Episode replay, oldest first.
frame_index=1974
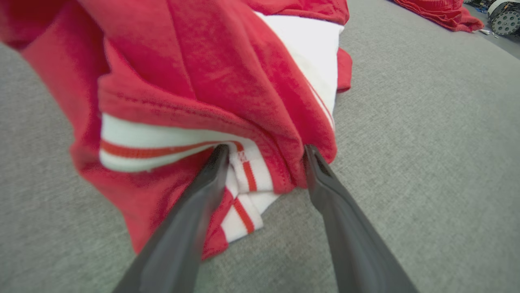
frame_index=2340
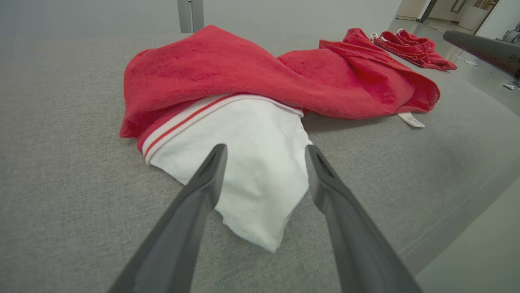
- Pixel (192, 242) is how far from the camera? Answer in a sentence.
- The camera sees pixel (192, 242) at a depth of 6.6 centimeters.
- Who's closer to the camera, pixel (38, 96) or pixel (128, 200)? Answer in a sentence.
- Out of pixel (38, 96) and pixel (128, 200), closest to the camera is pixel (128, 200).
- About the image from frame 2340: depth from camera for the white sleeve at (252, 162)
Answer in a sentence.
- The estimated depth of the white sleeve at (252, 162) from the camera is 13.4 centimeters.
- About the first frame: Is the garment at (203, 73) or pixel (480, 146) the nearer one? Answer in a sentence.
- Comparing how far the garment at (203, 73) and pixel (480, 146) are from the camera, the nearer is the garment at (203, 73).
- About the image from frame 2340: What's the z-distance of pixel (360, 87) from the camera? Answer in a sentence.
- The distance between the lens and pixel (360, 87) is 26.5 centimeters.
